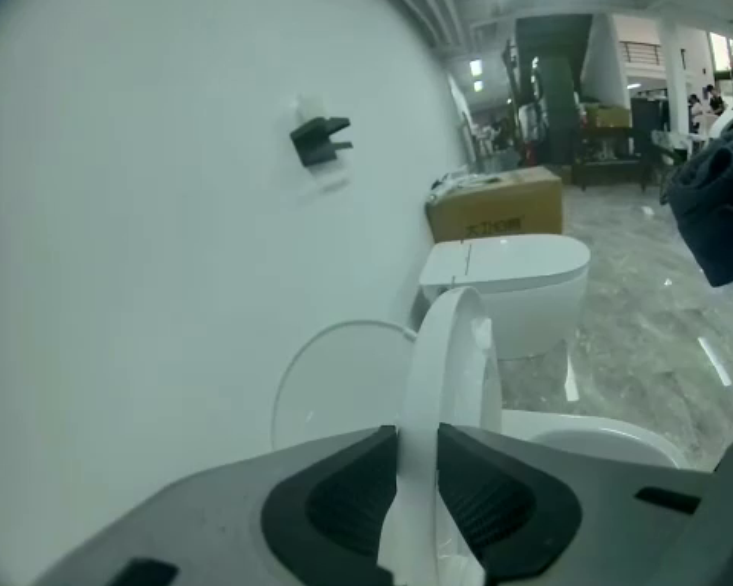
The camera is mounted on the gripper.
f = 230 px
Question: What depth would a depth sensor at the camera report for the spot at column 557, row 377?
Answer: Approx. 74.5 centimeters

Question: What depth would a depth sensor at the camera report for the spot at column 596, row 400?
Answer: Approx. 57.7 centimeters

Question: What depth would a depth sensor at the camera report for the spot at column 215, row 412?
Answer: Approx. 36.1 centimeters

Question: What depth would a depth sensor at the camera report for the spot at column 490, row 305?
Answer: Approx. 79.1 centimeters

